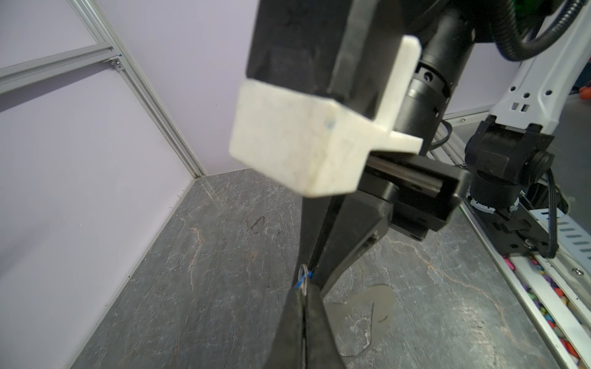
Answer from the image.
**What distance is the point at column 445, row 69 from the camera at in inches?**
4.9 inches

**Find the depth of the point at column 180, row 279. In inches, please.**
17.1 inches

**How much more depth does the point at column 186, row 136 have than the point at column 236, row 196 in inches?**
4.1 inches

